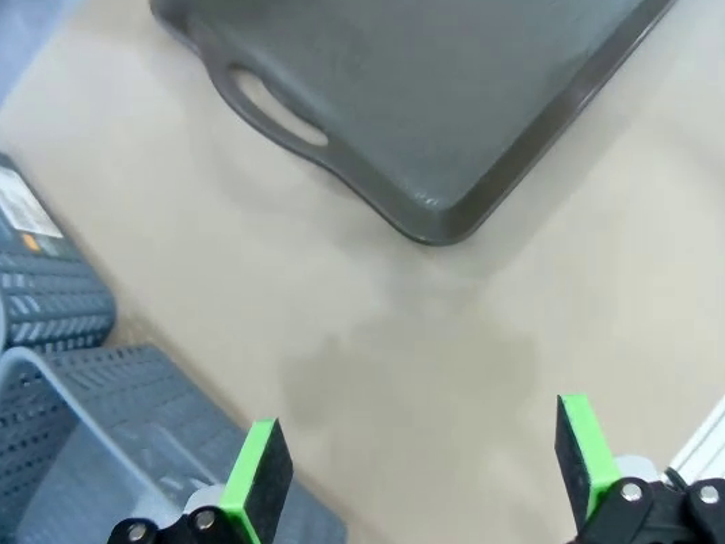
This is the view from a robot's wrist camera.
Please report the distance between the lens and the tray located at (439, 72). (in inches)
11.7
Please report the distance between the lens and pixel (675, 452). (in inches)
11.2
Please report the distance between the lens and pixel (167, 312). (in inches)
12.7
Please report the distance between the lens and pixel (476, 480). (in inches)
11.8
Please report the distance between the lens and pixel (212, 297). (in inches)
12.5
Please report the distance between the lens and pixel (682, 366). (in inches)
11.2
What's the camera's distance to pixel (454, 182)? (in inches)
11.7
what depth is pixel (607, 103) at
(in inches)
11.4
